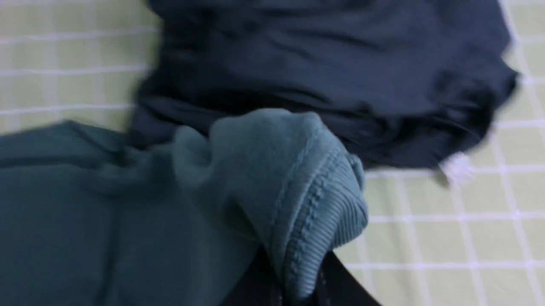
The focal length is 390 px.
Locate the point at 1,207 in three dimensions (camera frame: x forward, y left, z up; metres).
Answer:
(0.334, 0.241, -0.041)

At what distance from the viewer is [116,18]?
0.389m

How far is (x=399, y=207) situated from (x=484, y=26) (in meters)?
0.161

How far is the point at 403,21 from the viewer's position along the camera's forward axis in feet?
0.932

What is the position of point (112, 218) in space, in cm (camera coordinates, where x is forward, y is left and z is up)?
(33.9, 14.7, -5.1)

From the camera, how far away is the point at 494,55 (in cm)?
30.0

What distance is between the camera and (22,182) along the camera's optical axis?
338mm

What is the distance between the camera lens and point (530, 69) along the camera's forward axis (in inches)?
14.28

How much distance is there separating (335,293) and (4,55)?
44.2cm

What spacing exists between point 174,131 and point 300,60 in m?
0.130

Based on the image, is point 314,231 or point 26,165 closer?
point 314,231

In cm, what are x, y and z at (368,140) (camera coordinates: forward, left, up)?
(31.7, -7.2, 1.6)

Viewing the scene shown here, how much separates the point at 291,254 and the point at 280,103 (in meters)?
0.203

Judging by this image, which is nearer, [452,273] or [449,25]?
[449,25]

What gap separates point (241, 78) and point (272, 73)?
0.021 meters

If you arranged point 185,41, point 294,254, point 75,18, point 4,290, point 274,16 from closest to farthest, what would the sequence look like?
point 294,254, point 274,16, point 185,41, point 4,290, point 75,18

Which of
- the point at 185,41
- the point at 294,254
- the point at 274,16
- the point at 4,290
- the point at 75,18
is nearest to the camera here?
the point at 294,254

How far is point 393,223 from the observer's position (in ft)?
1.124

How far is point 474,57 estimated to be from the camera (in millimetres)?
300

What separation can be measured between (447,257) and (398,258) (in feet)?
0.135

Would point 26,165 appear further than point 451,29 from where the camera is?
Yes

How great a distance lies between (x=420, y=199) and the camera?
34.5cm

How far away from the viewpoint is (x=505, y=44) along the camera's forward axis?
300 mm
